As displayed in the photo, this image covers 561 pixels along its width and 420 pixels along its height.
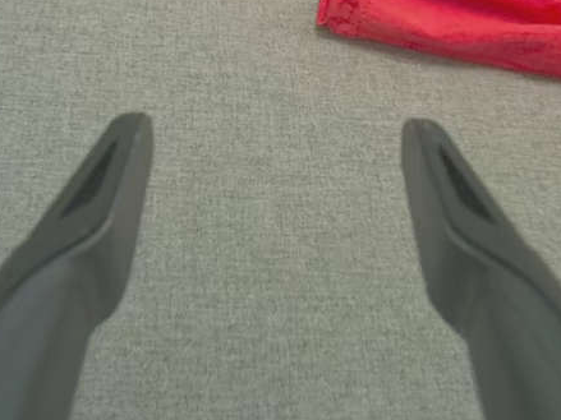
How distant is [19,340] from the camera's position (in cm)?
6.9

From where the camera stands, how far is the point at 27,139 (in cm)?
20.4

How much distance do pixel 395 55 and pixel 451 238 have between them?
190mm

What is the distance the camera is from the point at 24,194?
0.196 meters

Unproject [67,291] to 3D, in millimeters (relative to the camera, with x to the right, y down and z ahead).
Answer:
(-25, 10, 76)

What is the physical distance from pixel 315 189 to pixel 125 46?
92 mm

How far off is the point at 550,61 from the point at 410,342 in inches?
5.51

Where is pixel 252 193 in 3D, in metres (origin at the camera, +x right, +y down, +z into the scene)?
(-0.010, -0.006, 0.212)

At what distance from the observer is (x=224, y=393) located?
0.184 metres

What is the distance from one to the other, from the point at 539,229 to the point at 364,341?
0.265ft

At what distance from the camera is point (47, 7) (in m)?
0.236

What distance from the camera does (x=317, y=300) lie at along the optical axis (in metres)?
0.201

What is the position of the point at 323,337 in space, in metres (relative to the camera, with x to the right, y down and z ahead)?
(0.013, 0.038, 0.197)

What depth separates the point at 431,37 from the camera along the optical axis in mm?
249

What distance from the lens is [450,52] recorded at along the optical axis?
0.258m

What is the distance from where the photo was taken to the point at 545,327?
0.072m
